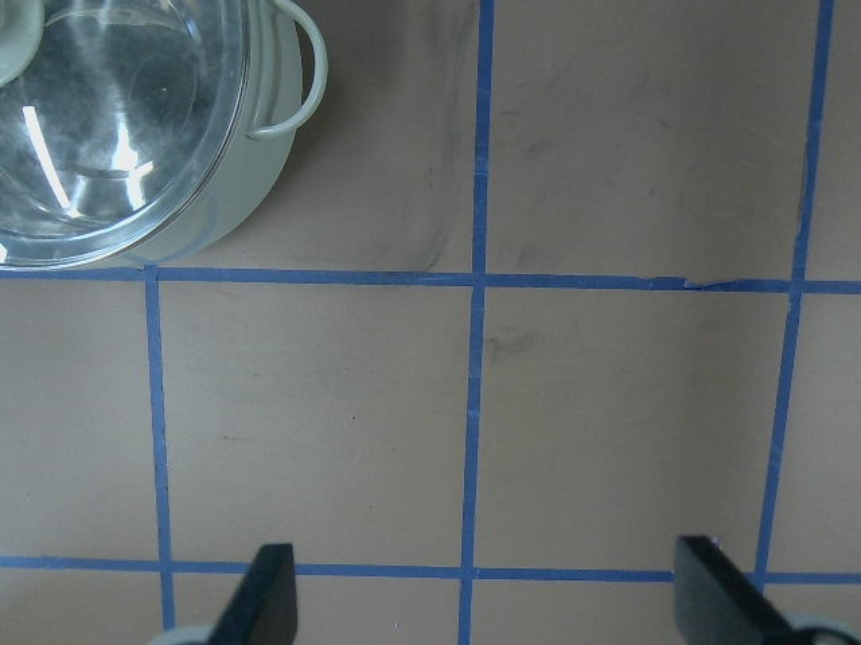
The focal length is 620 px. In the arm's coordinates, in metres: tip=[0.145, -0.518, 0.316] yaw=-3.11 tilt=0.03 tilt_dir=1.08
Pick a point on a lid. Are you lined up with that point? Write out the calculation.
Lid: at (117, 117)
Where the gripper would land: (456, 351)
Error right in the image ≈ -0.209 m
Error up in the image ≈ 0.161 m
Image right, in the arm's axes = (cos(yaw), sin(yaw)) = (cos(-3.11), sin(-3.11)) = (-1.000, -0.032)
Image up, in the arm's axes = (-sin(yaw), cos(yaw)) = (0.032, -1.000)
Move = error right × image right + error up × image up = -0.209 × (-1.000, -0.032) + 0.161 × (0.032, -1.000) = (0.214, -0.154) m
Target = tip + move = (0.145, -0.518) + (0.214, -0.154) = (0.359, -0.672) m
Length of the move = √(0.214² + (-0.154)²) = 0.264 m
Lined up (within 0.02 m)? 0.264 ≥ 0.02, so no
